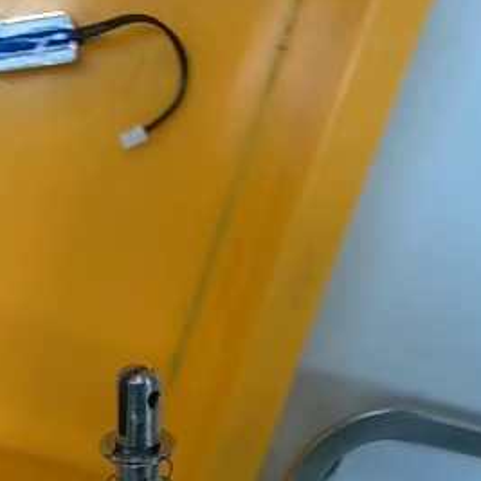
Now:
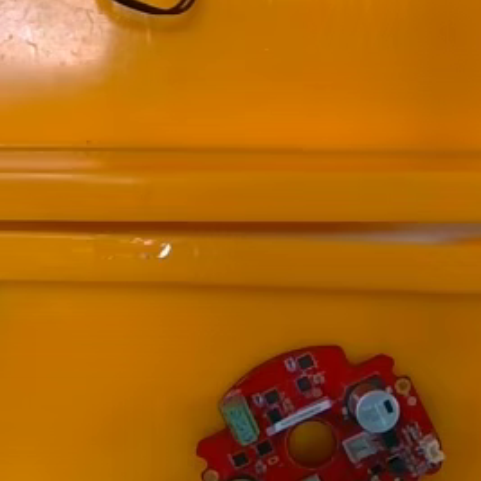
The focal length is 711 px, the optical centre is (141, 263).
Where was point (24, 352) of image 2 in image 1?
out of view
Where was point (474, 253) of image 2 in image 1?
out of view
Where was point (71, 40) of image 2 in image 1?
out of view
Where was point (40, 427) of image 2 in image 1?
out of view
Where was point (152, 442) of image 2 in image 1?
out of view
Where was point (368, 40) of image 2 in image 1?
out of view
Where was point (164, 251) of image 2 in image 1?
out of view
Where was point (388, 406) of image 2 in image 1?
out of view
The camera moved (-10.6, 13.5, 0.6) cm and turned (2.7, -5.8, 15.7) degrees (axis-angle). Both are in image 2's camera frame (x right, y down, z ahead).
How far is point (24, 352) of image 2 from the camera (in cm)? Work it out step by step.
Same point in image 1: out of view, so can't triangulate
Depth by eye ≈ 28.2 cm
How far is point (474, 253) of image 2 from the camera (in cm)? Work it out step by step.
Same point in image 1: out of view, so can't triangulate
Depth by eye ≈ 21.0 cm
